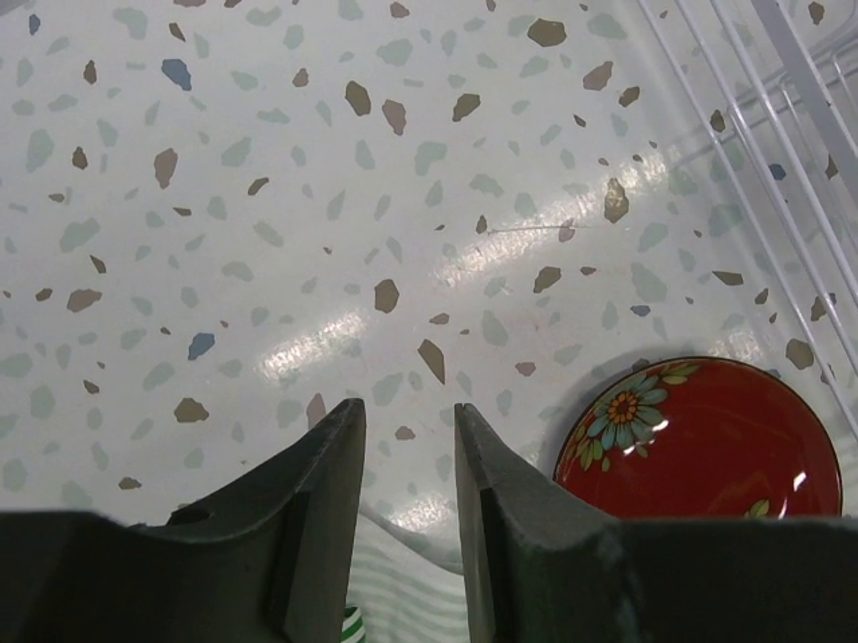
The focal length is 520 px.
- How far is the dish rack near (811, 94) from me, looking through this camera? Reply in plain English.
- Approximately 18.6 cm.
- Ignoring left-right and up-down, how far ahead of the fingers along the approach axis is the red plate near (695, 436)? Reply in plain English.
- About 6.7 cm along the axis.
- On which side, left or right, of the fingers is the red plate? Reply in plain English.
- Right for the red plate.
